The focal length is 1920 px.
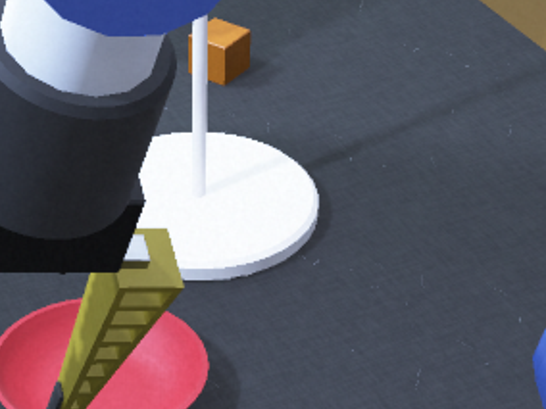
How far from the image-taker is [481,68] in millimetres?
1279

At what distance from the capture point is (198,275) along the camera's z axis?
107.4 cm

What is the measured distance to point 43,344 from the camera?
1013mm

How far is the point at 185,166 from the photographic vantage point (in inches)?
45.29

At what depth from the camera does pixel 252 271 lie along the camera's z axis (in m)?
1.08

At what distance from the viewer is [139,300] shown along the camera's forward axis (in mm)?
756
